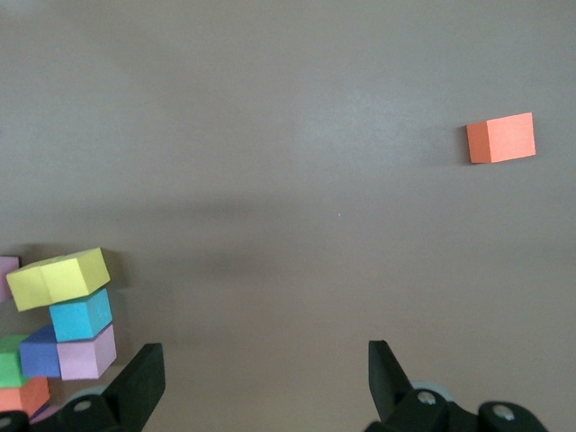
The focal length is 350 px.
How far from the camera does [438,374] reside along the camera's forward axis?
0.59 m

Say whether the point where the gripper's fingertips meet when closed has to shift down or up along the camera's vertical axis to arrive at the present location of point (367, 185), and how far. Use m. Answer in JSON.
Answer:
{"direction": "up", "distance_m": 0.110}

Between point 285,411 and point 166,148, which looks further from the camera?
point 285,411

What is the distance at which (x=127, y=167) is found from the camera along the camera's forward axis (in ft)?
1.82

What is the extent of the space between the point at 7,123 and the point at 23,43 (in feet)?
0.41

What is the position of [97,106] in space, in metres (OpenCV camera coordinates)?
(-0.301, -0.173, 0.539)

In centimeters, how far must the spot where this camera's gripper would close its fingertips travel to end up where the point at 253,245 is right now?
40.7

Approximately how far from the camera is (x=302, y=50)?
51.9 centimetres

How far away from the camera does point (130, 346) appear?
603mm

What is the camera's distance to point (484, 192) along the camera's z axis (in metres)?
0.54

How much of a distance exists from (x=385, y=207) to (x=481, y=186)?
0.15 meters

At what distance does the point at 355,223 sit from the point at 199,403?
1.386 ft

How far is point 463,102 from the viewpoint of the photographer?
0.52m

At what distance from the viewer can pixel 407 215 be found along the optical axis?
0.55 m

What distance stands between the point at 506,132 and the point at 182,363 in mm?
625

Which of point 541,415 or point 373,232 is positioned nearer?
point 373,232

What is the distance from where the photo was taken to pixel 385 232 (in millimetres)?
558

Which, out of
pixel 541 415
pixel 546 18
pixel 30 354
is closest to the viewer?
pixel 546 18

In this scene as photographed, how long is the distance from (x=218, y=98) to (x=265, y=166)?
0.414ft

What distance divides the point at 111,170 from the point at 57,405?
0.44 metres

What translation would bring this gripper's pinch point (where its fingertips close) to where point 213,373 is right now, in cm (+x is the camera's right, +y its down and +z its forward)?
(-12.3, 21.4, 44.2)

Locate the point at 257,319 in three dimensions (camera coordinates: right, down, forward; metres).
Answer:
(-0.055, 0.171, 0.587)

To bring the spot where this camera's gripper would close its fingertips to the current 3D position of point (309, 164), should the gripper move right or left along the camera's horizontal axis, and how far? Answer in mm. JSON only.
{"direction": "right", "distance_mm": 40}

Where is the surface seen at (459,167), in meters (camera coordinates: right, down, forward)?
(0.263, -0.077, 0.539)

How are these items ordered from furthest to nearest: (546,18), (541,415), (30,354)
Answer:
1. (541,415)
2. (30,354)
3. (546,18)

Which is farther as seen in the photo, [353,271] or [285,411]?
[285,411]

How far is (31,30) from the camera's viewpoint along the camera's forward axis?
0.52 metres
